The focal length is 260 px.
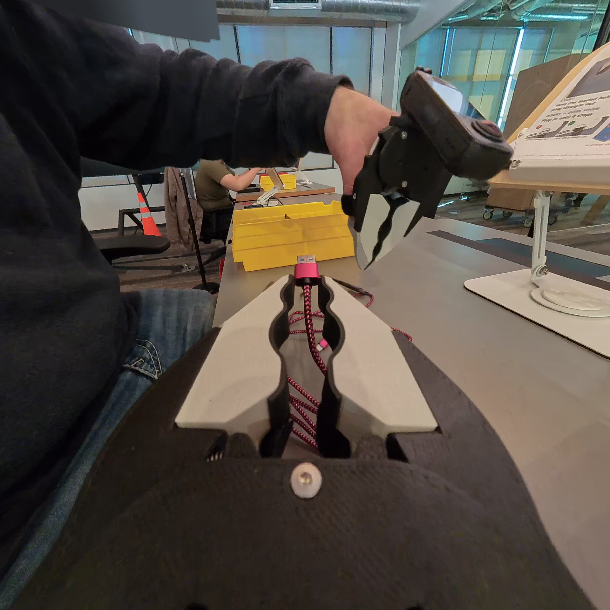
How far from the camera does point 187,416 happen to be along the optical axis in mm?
65

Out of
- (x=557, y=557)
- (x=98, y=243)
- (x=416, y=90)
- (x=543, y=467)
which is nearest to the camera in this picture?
(x=557, y=557)

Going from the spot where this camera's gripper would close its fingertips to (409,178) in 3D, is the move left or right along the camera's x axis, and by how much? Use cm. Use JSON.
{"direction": "right", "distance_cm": 10.2}

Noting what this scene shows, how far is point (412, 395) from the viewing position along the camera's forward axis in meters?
0.071

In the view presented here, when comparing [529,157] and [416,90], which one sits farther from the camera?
[529,157]

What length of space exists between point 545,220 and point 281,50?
5.609 meters

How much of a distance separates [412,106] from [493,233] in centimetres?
64.6

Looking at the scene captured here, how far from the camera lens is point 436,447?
2.33 inches

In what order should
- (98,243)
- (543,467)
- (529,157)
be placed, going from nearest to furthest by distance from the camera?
(543,467) < (529,157) < (98,243)

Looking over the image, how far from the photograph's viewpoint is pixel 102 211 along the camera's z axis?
4.164 metres

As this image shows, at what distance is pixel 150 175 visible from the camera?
3.206 m

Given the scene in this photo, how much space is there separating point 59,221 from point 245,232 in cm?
29.0

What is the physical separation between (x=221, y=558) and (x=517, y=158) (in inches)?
19.40

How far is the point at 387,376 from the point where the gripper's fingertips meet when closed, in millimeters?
88

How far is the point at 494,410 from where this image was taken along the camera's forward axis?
0.722 ft

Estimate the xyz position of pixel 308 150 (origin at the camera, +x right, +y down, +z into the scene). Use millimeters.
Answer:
(4, -191, 317)

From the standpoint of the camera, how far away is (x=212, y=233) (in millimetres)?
2325

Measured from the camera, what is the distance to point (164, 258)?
307.6 centimetres

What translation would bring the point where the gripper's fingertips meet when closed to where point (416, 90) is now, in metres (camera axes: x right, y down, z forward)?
(0.090, -0.160, 0.056)

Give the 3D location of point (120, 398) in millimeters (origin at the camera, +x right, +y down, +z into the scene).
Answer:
(-194, 98, 269)

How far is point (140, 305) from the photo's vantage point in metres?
0.389

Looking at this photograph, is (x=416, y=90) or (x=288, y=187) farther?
(x=288, y=187)

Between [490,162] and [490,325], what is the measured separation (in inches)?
8.92

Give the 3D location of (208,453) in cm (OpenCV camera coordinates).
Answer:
(-2.2, 3.3, 5.8)

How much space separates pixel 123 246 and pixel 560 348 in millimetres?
677

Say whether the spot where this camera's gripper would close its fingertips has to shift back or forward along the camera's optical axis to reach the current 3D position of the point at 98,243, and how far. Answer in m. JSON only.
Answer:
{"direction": "forward", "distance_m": 0.345}

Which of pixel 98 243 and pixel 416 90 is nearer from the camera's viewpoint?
pixel 416 90
